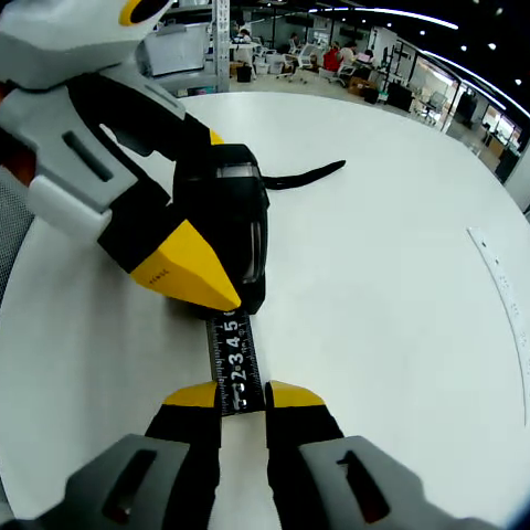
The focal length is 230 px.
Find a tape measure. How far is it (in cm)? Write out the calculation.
Pixel: (231, 341)
Opposite edges: (210, 367), (255, 359)
Size in the image = sqrt((255 - 210)^2 + (367 - 359)^2) = 46 px
Real size: about 2.4 cm
Depth = focal length * real size / size in the image = 230 * 2.4 / 46 = 12.0 cm
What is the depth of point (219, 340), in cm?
11.9
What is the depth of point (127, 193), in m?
0.066
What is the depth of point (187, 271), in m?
0.081
